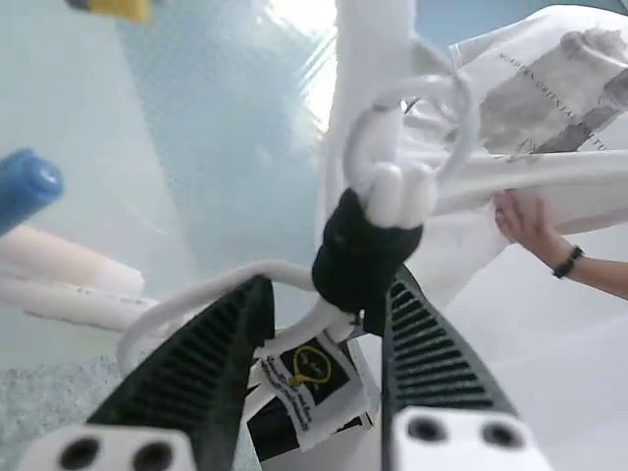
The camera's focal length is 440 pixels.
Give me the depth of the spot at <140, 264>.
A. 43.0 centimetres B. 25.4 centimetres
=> A.
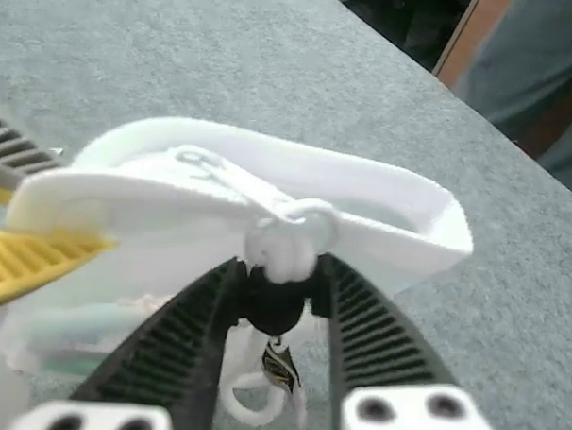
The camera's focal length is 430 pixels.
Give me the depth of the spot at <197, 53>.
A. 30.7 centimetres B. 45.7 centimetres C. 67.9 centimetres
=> B.
